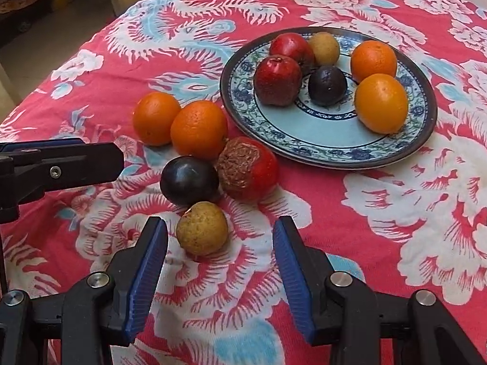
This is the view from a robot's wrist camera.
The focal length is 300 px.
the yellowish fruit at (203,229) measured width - 2.4 centimeters.
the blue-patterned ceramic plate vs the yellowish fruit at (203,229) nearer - The yellowish fruit.
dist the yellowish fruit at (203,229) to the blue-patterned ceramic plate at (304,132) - 8.7 centimeters.
